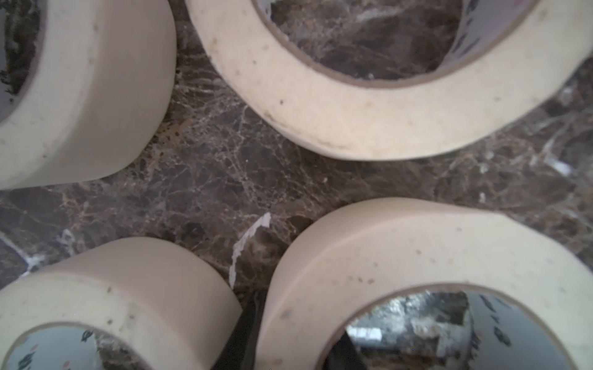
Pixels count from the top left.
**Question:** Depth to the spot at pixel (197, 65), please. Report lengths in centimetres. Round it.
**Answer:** 9 cm

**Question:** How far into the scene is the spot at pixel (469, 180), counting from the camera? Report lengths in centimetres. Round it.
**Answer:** 9 cm

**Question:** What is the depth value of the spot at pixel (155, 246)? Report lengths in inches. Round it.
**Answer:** 4 in

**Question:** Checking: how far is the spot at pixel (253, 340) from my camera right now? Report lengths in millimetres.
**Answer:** 66 mm

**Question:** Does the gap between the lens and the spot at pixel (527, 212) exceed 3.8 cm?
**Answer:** yes

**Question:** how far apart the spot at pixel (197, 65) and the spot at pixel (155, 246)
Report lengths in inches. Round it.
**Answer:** 3 in

